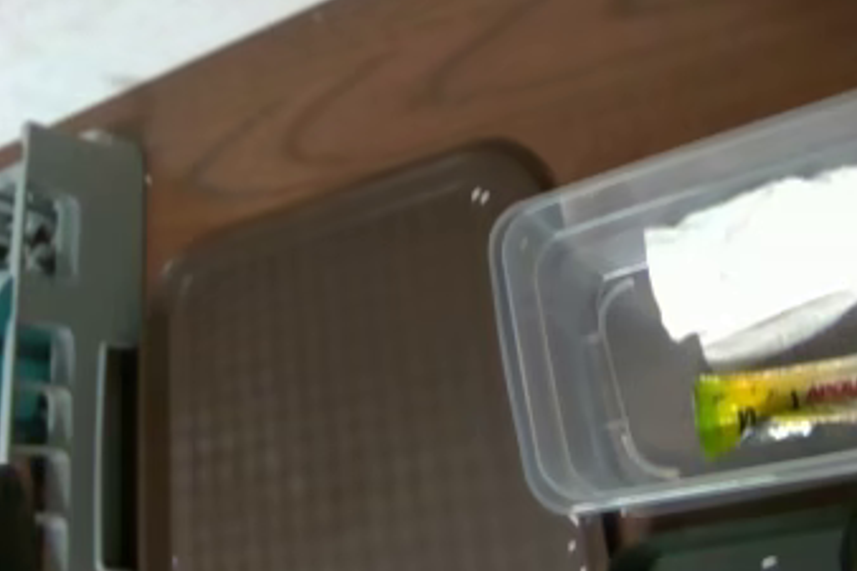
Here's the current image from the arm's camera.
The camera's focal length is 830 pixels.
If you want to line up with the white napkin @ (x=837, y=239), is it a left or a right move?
Right!
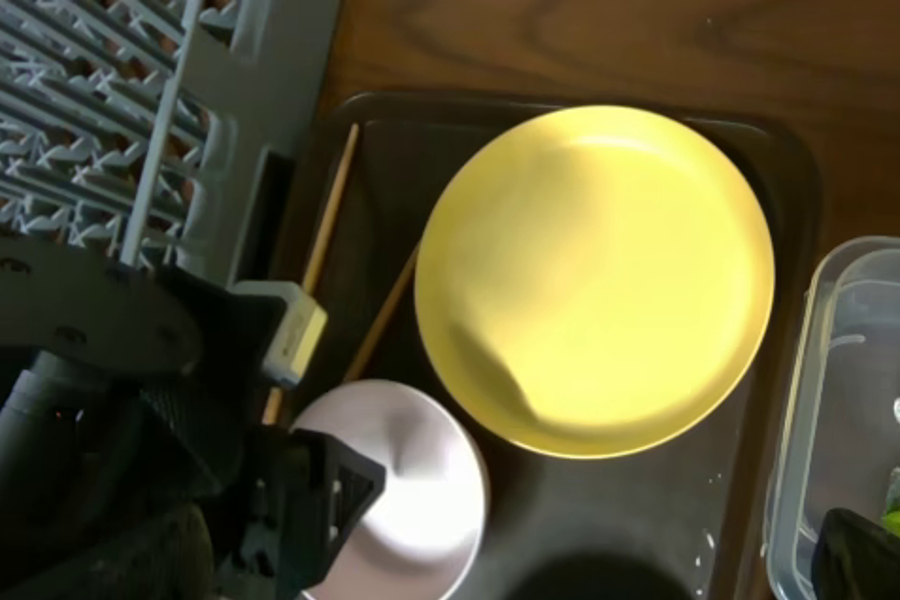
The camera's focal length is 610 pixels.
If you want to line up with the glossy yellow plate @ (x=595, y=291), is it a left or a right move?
Right!
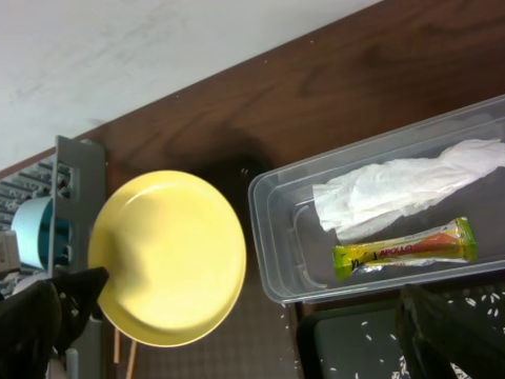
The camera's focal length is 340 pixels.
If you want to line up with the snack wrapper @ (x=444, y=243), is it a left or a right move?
Right!
